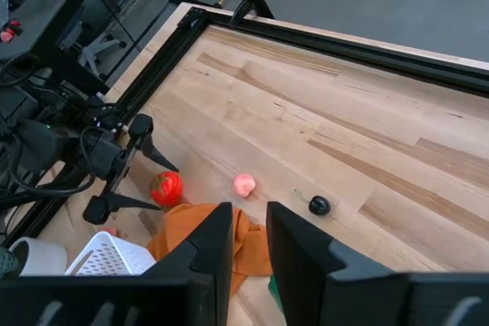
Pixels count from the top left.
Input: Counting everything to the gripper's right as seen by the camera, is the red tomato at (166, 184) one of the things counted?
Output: No
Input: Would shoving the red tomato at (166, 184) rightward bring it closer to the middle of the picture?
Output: Yes
